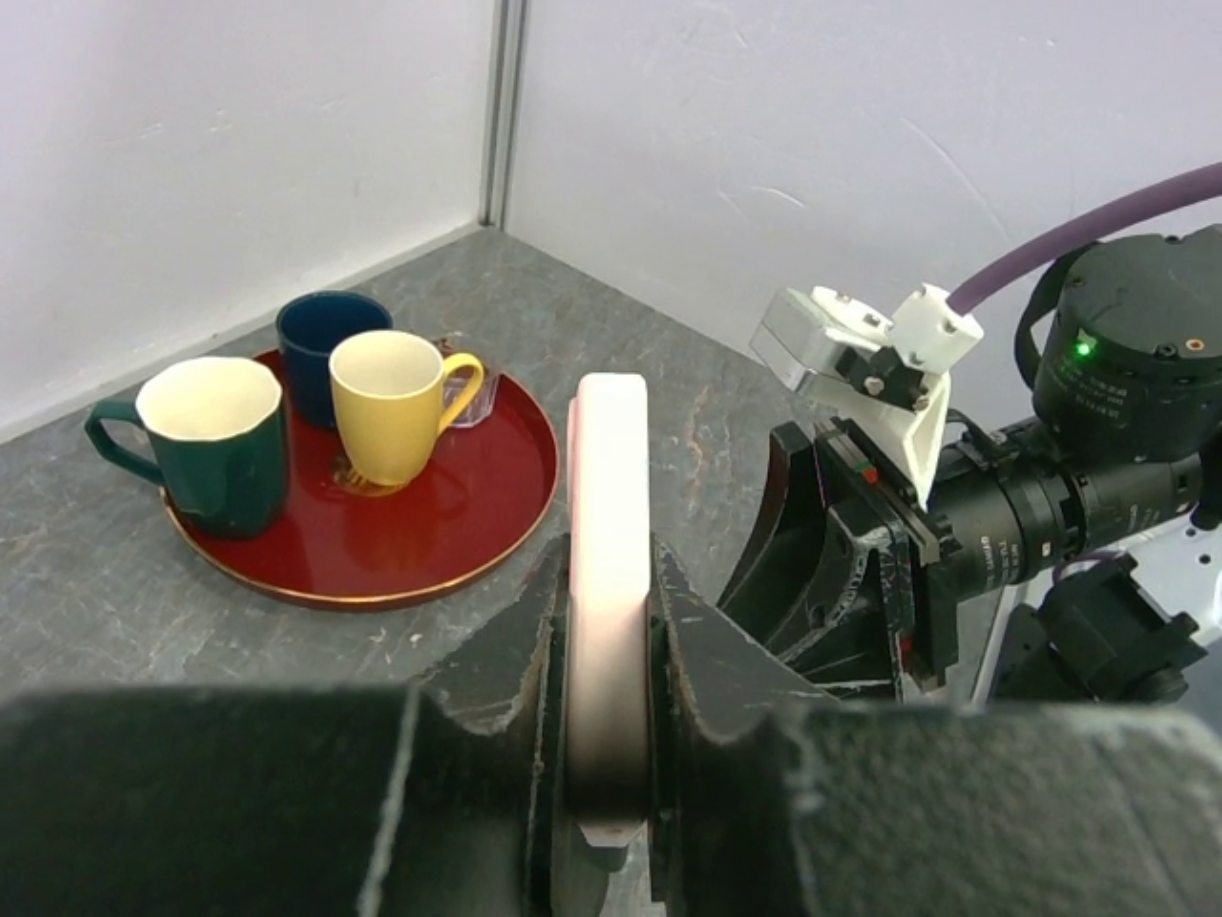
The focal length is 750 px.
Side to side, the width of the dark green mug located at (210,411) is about 11.2cm.
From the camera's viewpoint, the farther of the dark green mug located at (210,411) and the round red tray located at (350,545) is the round red tray.
